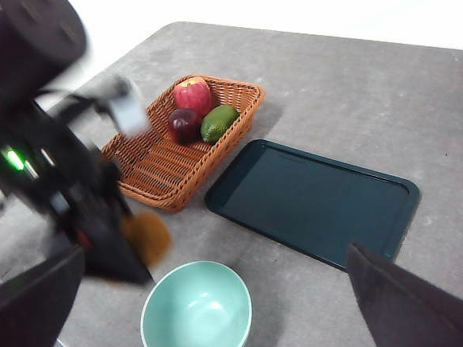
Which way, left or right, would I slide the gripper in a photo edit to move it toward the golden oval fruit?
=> Left
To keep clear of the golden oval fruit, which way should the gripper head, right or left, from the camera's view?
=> Right
